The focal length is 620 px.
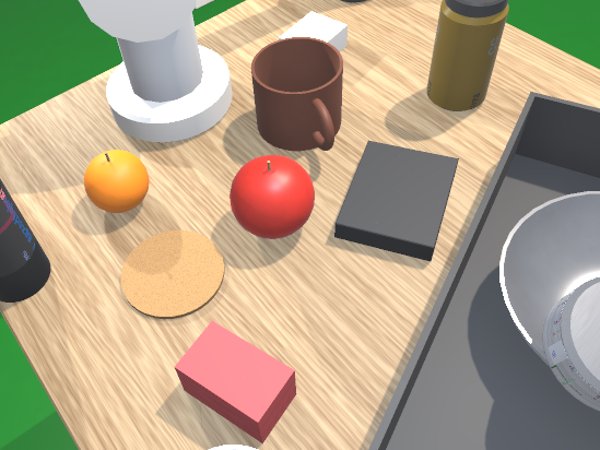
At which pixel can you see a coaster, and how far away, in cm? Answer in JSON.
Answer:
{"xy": [173, 274], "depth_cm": 54.6}

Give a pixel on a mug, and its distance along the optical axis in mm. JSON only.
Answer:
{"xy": [298, 110], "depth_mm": 601}

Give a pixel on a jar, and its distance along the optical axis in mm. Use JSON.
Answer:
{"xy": [468, 39], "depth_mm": 597}

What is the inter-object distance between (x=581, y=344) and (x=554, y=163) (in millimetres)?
266

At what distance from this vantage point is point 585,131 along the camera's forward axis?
0.575m

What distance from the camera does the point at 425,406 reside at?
0.468 metres

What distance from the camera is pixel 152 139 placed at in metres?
0.651

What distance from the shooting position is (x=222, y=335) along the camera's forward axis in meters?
0.463

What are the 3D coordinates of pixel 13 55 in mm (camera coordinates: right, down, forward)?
(-1085, -645, 2246)

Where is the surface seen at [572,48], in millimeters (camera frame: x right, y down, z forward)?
(891, -582, 2131)

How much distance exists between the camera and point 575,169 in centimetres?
61.0

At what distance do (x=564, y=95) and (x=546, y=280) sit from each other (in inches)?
9.93

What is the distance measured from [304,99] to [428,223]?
16.5 cm

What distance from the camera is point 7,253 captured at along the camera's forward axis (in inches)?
19.32

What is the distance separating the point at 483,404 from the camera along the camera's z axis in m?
0.469

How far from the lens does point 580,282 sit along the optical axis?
52.9 cm
